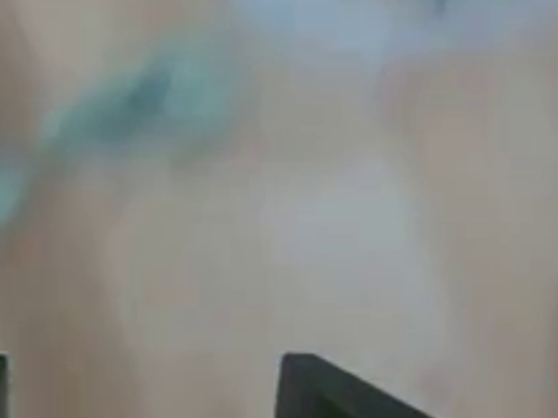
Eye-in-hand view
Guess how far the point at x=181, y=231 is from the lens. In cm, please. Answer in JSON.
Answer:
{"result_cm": 25}
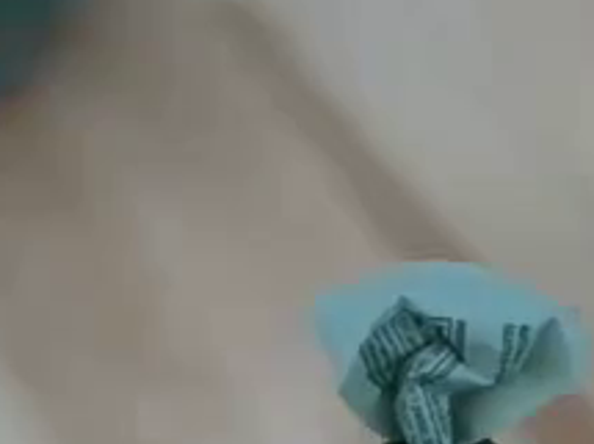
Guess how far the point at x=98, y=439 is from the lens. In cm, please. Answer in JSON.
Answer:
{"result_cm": 19}
